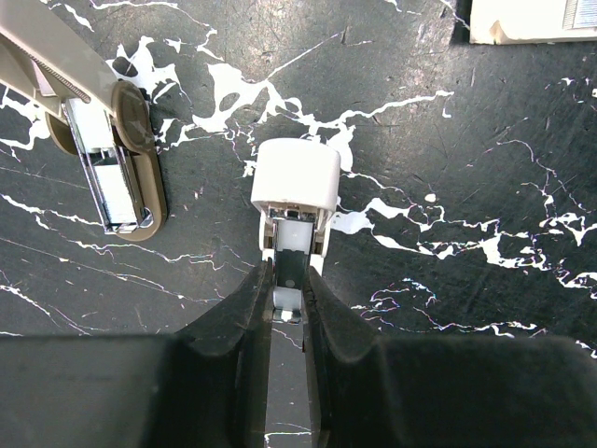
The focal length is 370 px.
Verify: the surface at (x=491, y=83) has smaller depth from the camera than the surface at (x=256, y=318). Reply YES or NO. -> NO.
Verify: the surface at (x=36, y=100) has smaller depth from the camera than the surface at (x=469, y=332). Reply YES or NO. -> YES.
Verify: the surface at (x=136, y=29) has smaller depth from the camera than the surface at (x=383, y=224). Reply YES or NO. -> YES.
